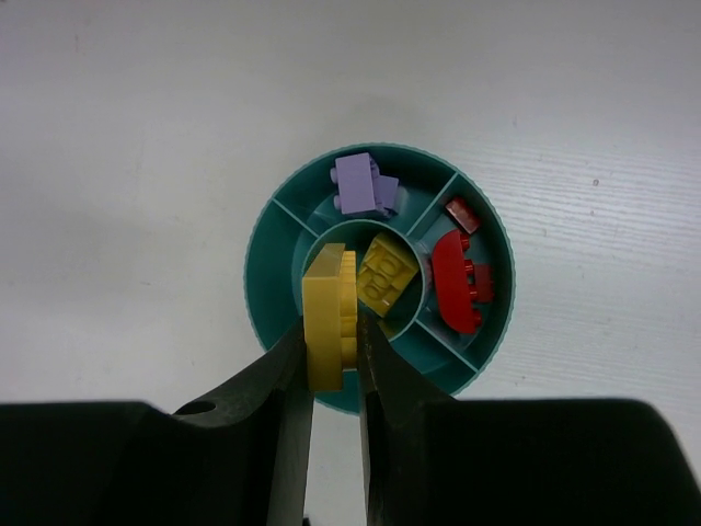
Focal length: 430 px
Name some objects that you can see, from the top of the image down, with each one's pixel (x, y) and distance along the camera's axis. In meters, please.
1. purple toy block: [355, 175], 0.237 m
2. purple toy block: [385, 187], 0.262 m
3. red toy block: [457, 208], 0.271 m
4. teal divided bowl: [300, 217], 0.275 m
5. red toy block: [483, 282], 0.266 m
6. red toy block: [455, 293], 0.257 m

